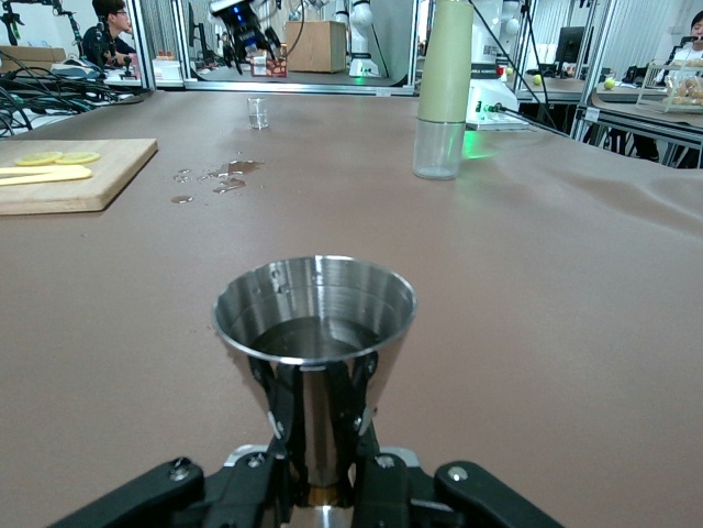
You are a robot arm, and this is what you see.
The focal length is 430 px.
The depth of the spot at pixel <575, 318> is 31.8 centimeters.
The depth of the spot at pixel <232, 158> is 71.6 centimeters.
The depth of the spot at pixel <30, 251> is 38.3 centimeters.
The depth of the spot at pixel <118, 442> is 20.3 centimeters.
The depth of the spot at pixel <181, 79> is 224.0 centimeters.
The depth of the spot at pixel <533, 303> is 33.6 centimeters.
